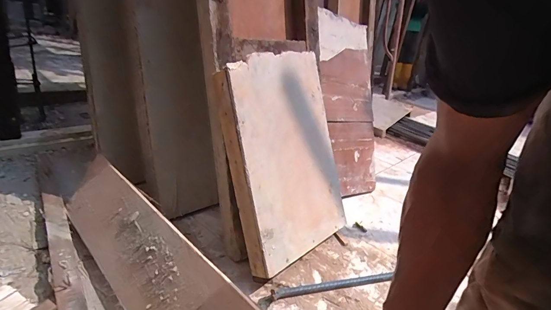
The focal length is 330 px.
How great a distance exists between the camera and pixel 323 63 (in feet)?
4.274

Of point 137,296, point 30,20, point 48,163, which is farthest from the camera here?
point 30,20

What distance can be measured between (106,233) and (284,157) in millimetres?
501

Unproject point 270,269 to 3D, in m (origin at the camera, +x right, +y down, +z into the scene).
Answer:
(-0.013, 0.289, 0.827)

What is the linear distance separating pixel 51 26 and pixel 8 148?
4.711 ft

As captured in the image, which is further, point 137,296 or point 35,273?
point 35,273

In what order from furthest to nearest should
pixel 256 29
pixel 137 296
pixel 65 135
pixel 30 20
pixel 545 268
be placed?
pixel 30 20, pixel 65 135, pixel 256 29, pixel 137 296, pixel 545 268

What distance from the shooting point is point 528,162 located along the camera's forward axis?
362mm

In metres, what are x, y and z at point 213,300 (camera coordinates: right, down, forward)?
(-0.111, 0.260, 0.582)

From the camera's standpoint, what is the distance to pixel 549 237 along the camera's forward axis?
0.335 m

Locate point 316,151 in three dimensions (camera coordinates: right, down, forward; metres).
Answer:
(0.131, -0.010, 1.033)

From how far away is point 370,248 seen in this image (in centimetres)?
110.7

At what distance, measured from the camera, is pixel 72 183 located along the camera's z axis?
3.641ft

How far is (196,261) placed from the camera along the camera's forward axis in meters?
0.632

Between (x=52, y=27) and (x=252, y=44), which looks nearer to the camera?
(x=252, y=44)

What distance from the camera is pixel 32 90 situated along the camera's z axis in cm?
135.4

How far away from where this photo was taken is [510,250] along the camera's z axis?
35.2 centimetres

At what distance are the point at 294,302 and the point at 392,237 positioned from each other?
1.712 feet

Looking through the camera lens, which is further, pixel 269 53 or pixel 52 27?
pixel 52 27

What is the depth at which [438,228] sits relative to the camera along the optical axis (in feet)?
1.135

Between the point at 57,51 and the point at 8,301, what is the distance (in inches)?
72.86

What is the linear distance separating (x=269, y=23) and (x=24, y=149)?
0.966 meters

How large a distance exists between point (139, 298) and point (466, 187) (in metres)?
0.638
